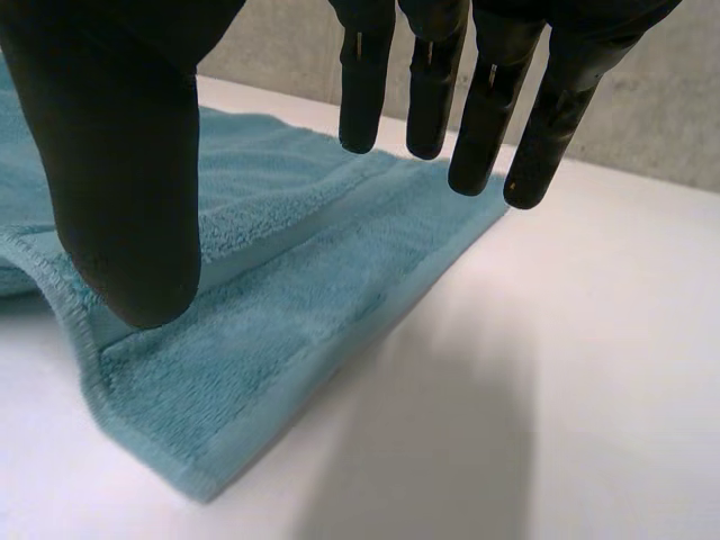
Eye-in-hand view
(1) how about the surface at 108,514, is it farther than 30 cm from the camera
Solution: No.
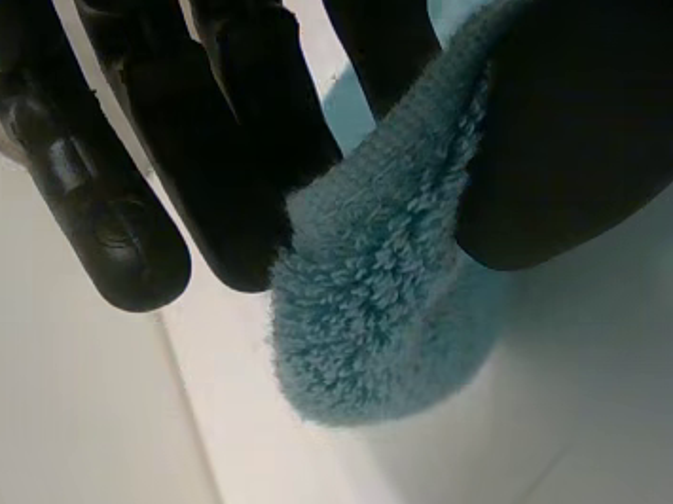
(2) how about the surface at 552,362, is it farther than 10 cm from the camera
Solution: Yes.
